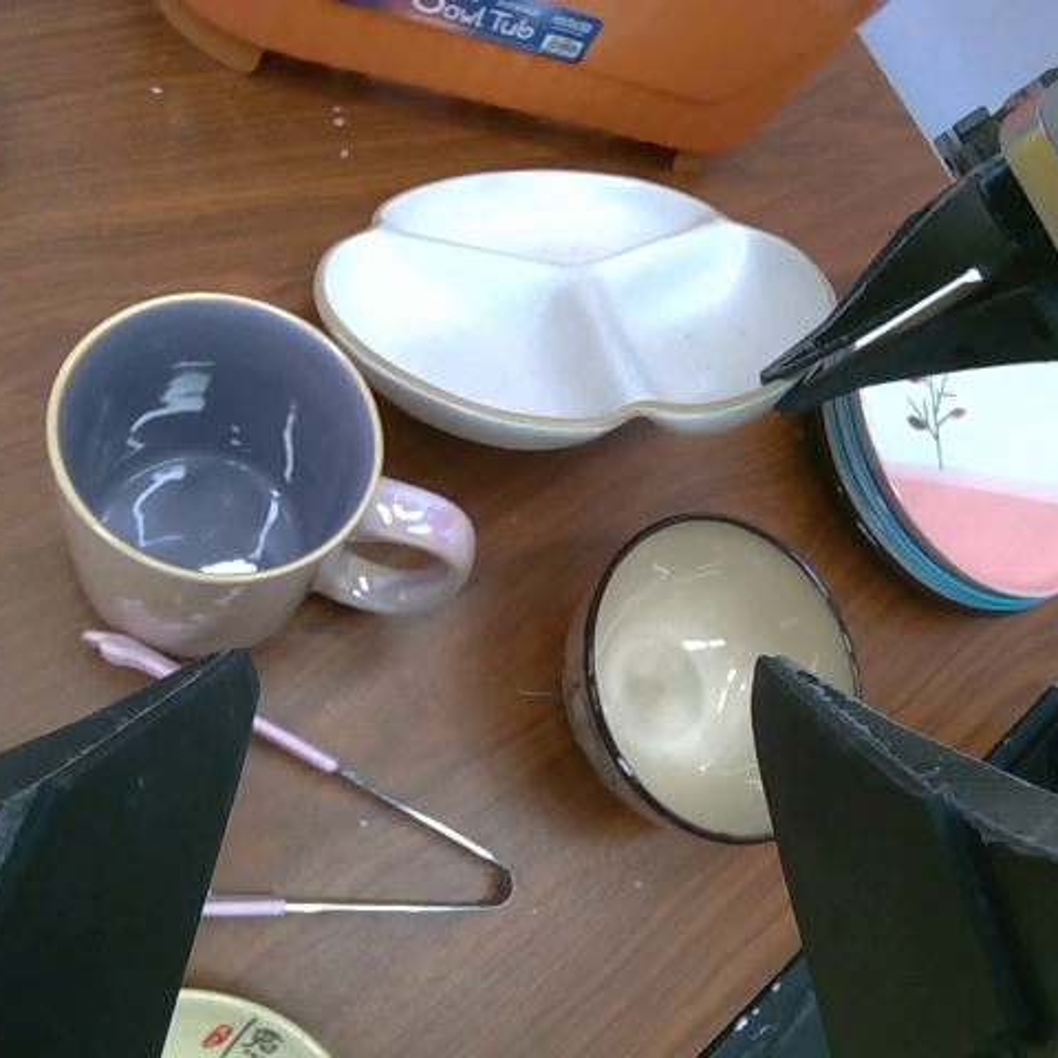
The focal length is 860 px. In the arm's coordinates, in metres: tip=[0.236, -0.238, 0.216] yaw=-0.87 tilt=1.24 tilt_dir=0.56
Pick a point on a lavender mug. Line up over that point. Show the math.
Lavender mug: at (214, 463)
Spot straight below the gripper: (316, 783)
Offset right in the image: about -0.052 m
Offset up in the image: about 0.111 m
Image right, in the arm's axes = (cos(yaw), sin(yaw)) = (cos(-0.87), sin(-0.87)) = (0.645, -0.764)
Image up, in the arm's axes = (-sin(yaw), cos(yaw)) = (0.764, 0.645)
Move = offset right * image right + offset up * image up = -0.052 * (0.645, -0.764) + 0.111 * (0.764, 0.645) = (0.051, 0.111) m
New position = tip + move = (0.236, -0.238) + (0.051, 0.111) = (0.287, -0.127) m
Length of the move = sqrt(0.051^2 + 0.111^2) = 0.122 m
Lined up before moving (within 0.02 m)? 0.122 >= 0.02, so no
